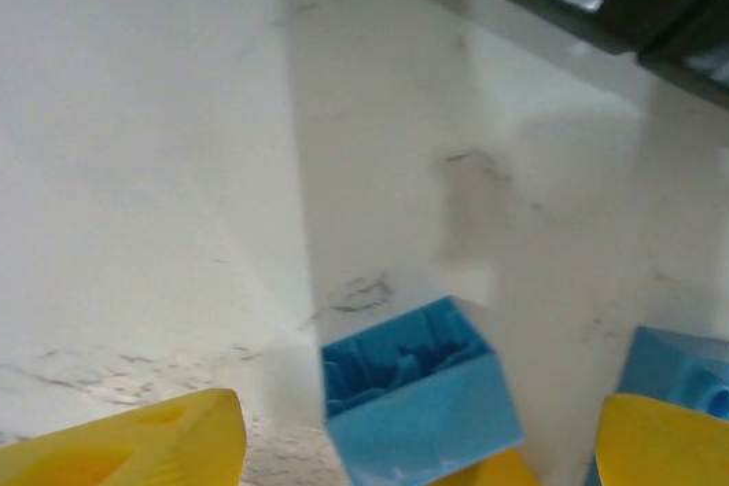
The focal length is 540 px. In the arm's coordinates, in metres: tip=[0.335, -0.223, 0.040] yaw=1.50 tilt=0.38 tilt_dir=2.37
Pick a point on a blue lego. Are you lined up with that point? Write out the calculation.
Blue lego: pixel (418, 400)
Going straight down, the gripper lands at: (420, 420)
Offset right in the picture ~ -0.001 m
Offset up in the picture ~ 0.006 m
Picture right, in the arm's axes = (cos(yaw), sin(yaw)) = (cos(1.50), sin(1.50)) = (0.071, 0.997)
Picture up, in the arm's axes = (-sin(yaw), cos(yaw)) = (-0.997, 0.071)
Move = offset right * picture right + offset up * picture up = -0.001 * (0.071, 0.997) + 0.006 * (-0.997, 0.071) = (-0.006, -0.001) m
Target = tip + move = (0.335, -0.223) + (-0.006, -0.001) = (0.329, -0.224) m
Distance to move = sqrt((-0.006)**2 + (-0.001)**2) = 0.006 m
Lined up (within 0.02 m)? 0.006 < 0.02, so yes
